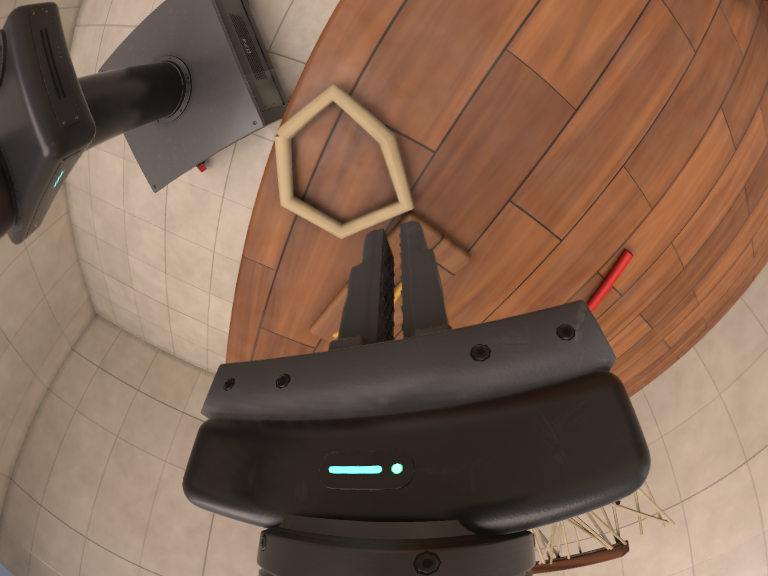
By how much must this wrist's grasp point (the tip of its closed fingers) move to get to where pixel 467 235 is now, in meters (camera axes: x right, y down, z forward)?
(0.081, -0.030, 0.142)

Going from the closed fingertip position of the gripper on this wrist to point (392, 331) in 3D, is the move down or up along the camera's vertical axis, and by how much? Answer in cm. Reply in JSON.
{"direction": "down", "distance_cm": 4.2}

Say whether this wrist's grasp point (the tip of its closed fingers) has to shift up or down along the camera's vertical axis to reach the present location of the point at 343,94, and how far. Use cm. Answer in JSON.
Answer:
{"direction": "up", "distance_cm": 12.8}

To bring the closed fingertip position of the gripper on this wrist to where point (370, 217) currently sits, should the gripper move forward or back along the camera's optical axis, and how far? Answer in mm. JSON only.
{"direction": "forward", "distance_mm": 114}

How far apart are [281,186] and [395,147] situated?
4.27 inches

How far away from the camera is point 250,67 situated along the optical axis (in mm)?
548

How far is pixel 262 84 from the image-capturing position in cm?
60.7

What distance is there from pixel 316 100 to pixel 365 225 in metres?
0.12

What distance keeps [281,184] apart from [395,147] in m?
0.11

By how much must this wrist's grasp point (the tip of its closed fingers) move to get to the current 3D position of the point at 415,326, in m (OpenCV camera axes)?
(0.003, 0.037, -0.063)

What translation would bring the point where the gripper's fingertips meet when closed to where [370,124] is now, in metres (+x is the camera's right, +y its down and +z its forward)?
(-0.018, -0.108, 0.058)

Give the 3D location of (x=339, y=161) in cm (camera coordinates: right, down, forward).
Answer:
(-4.1, -11.6, 24.7)

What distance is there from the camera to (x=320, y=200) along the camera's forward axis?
27.3cm

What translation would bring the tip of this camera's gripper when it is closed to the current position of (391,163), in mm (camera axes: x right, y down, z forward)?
(0, -81, 80)

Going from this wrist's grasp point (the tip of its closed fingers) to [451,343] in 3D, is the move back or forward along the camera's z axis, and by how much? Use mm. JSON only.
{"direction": "back", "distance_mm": 87}

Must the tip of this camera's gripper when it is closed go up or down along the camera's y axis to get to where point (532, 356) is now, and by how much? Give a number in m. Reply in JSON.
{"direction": "down", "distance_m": 0.039}

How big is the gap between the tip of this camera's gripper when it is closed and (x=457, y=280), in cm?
19.8

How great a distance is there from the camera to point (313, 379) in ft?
0.23

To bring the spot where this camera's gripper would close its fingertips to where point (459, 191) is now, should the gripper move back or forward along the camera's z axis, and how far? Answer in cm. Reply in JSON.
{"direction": "forward", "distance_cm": 11.0}

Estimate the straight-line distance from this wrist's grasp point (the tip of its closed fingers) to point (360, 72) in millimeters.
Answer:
160
